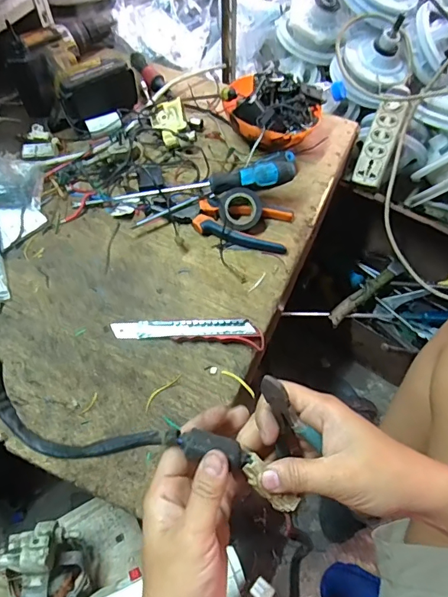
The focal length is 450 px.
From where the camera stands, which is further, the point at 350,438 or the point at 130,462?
the point at 130,462

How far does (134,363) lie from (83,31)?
62.0 cm

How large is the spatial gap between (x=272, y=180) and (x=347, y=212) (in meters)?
0.308

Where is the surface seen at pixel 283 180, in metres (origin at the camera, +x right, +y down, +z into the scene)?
(0.079, -0.156, 0.595)

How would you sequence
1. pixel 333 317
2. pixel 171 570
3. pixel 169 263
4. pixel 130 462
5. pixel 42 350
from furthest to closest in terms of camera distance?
pixel 333 317, pixel 169 263, pixel 42 350, pixel 130 462, pixel 171 570

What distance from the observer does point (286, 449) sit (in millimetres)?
342

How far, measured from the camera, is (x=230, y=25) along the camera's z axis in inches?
28.73

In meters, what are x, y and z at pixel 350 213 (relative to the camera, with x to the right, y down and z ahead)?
(0.238, -0.160, 0.846)

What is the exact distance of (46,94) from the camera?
0.709 metres

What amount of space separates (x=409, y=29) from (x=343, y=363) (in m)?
0.599

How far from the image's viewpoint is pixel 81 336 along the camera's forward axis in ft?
1.772

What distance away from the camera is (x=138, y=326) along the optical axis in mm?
541

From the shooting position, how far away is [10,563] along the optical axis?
0.484 meters

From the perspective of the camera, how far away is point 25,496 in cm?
75.8

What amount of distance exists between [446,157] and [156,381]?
0.579 m

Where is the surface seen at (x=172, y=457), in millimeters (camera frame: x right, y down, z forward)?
(-36, 110, 312)

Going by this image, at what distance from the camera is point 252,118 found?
0.627 meters

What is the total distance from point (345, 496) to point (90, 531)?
42.2 cm

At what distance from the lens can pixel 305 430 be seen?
30.6cm

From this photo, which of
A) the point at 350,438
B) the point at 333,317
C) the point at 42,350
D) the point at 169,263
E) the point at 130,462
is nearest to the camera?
the point at 350,438

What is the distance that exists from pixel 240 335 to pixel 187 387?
3.36 inches

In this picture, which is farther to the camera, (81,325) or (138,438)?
(81,325)

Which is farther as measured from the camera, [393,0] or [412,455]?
[393,0]
